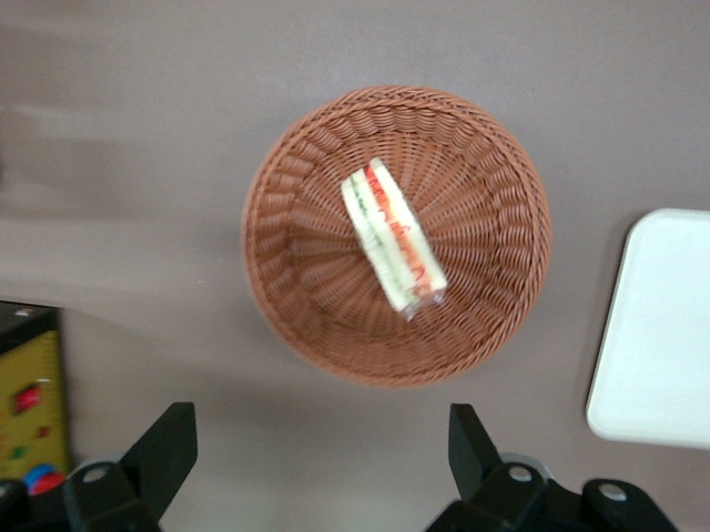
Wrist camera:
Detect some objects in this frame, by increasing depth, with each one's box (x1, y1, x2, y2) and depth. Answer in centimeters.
1. brown wicker basket: [243, 86, 550, 387]; 43.4 cm
2. yellow black box: [0, 301, 71, 479]; 47.9 cm
3. white plastic tray: [587, 209, 710, 448]; 48.5 cm

